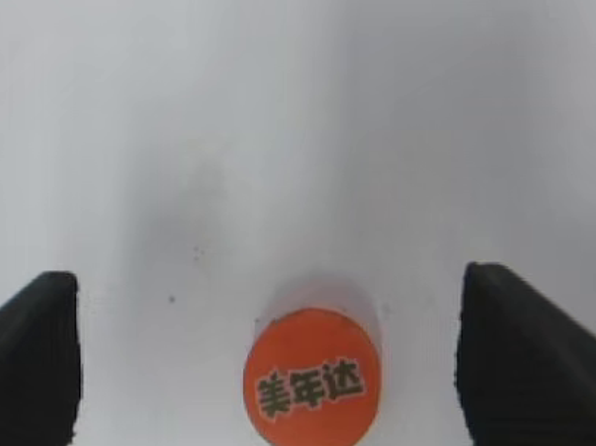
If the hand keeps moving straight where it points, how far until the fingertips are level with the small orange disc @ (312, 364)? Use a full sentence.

Projected onto the approach axis, the distance from the fingertips to the small orange disc @ (312, 364) comes to 18 mm.

